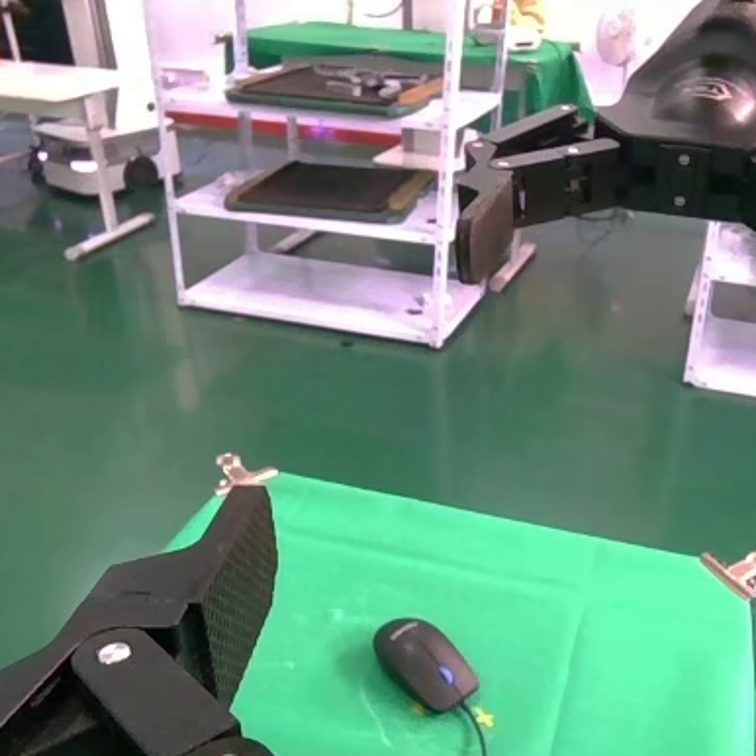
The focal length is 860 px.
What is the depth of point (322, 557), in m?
0.904
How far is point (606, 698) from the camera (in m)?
0.762
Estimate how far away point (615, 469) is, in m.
2.042
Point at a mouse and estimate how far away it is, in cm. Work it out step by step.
Location: (424, 662)
Edge pixels: (386, 624), (462, 700)
Size in the image = sqrt((462 - 386)^2 + (700 - 624)^2) = 107 px
Physical size ≈ 9.6 cm
Depth = focal length * physical size / size in the image = 860 * 9.6 / 107 = 77.2 cm
